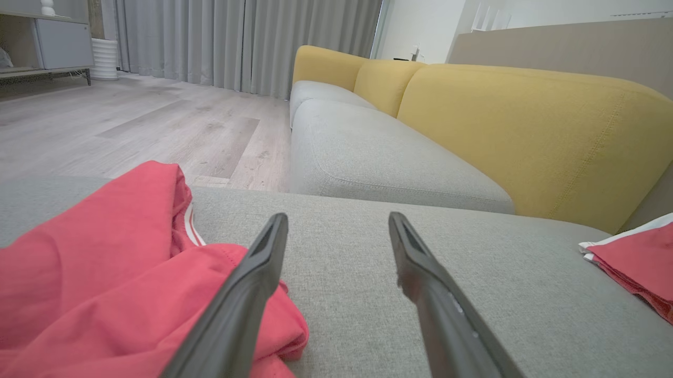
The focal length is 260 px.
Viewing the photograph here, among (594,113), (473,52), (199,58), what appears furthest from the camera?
(199,58)

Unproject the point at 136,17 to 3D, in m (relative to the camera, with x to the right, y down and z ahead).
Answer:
(-2.194, -2.022, 2.676)

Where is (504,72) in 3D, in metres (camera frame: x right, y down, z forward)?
(0.580, -0.448, 0.872)

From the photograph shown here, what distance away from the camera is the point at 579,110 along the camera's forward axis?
1.943 feet

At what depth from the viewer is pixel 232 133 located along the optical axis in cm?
169.2

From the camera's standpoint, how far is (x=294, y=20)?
2948mm

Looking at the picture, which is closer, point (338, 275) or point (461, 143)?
point (338, 275)

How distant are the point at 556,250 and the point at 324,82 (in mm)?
2556

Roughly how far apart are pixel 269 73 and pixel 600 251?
3485mm

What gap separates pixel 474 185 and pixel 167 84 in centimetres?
322.5

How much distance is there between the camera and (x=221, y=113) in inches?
81.33

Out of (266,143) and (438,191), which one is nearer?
(438,191)

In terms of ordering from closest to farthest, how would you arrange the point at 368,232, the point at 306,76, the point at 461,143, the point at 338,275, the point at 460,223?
the point at 338,275 < the point at 368,232 < the point at 460,223 < the point at 461,143 < the point at 306,76

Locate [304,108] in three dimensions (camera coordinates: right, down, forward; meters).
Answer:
(-0.160, -0.450, 1.244)

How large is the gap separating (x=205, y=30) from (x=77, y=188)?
11.225 feet

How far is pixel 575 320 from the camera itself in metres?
0.226

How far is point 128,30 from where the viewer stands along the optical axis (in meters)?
2.714

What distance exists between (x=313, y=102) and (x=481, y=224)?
1130 mm

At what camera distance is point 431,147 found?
87.7 centimetres

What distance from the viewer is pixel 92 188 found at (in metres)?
0.289

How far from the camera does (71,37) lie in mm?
1752

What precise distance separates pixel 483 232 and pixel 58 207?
19.50 inches

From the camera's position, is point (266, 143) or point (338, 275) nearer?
point (338, 275)
